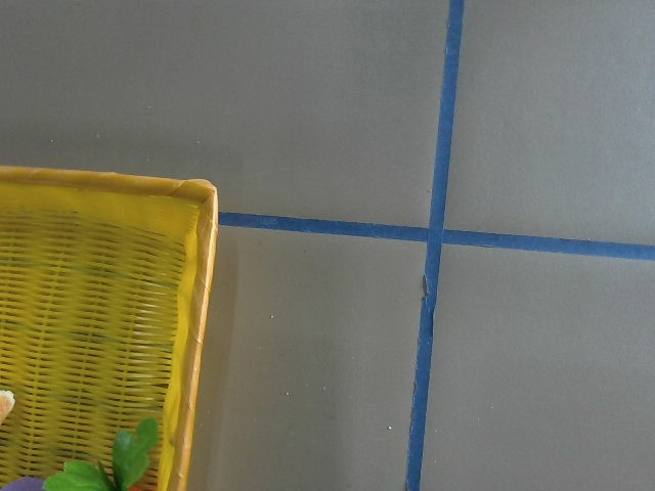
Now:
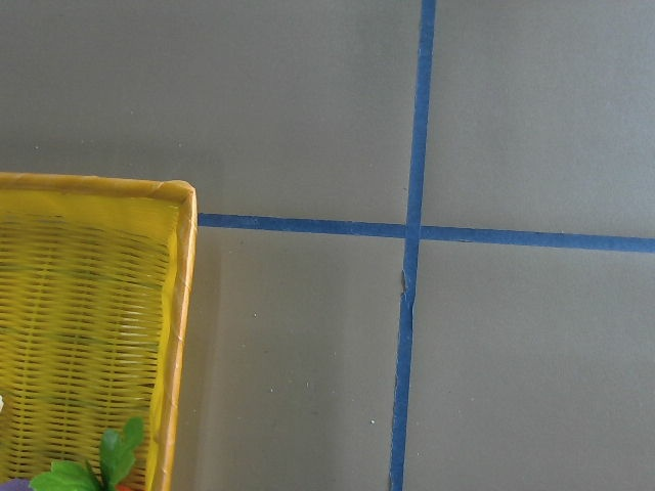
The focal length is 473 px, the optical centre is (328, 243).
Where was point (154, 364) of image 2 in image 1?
[168, 364]
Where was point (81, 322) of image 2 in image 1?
[95, 320]
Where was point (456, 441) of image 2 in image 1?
[475, 449]
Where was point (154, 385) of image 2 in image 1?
[168, 385]
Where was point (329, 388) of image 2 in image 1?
[346, 392]
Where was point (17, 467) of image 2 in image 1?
[28, 465]
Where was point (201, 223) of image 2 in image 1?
[220, 223]
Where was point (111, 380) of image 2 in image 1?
[124, 379]
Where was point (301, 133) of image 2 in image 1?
[323, 132]
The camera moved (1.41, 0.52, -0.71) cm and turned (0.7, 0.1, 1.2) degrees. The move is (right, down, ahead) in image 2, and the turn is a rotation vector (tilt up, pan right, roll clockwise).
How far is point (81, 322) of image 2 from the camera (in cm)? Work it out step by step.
Same point in image 1: (95, 320)
Lens distortion: small
With the camera's turn undone = (95, 320) rotated by (-0.7, -0.1, -1.2) degrees = (95, 331)
Shift in x = 95 - 81 = 14 px
Pixels from centre = 95 - 328 = -233 px
Depth = (focal length * move right - pixels from centre * move ahead) / shift = (473 * 1.41 - (-233) * (-0.71)) / 14 = (666.93 - 165.43) / 14 = 501.5 / 14 = 35.8 cm
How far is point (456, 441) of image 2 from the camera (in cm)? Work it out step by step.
Same point in image 1: (475, 449)
Lens distortion: small
With the camera's turn undone = (475, 449) rotated by (-0.7, -0.1, -1.2) degrees = (479, 453)
Shift in x = 479 - 456 = 23 px
Pixels from centre = 479 - 328 = 151 px
Depth = (focal length * move right - pixels from centre * move ahead) / shift = (473 * 1.41 - 151 * (-0.71)) / 23 = (666.93 - (-107.21)) / 23 = 774.14 / 23 = 33.7 cm
